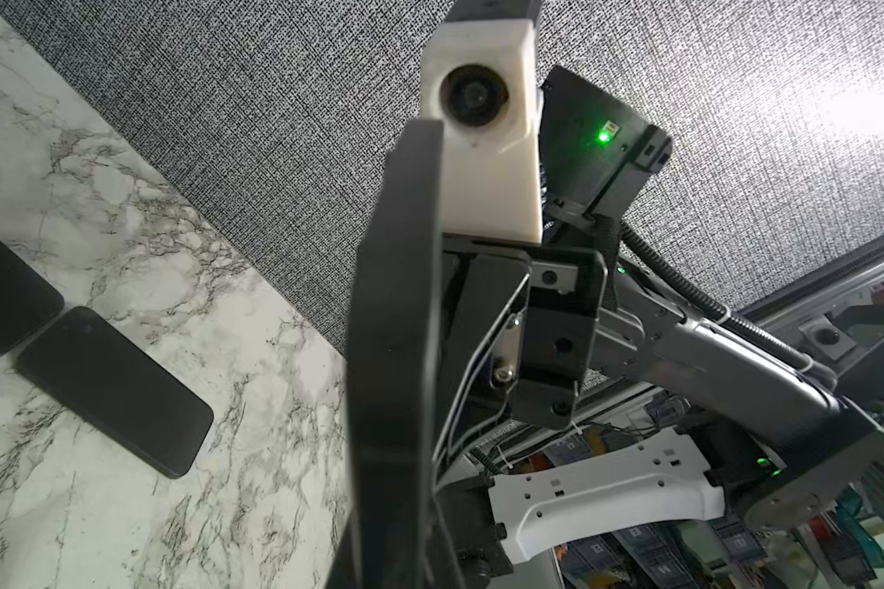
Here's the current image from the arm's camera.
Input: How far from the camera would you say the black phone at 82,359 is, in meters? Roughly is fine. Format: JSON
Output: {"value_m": 0.33}
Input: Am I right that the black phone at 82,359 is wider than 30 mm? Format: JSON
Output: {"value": true}
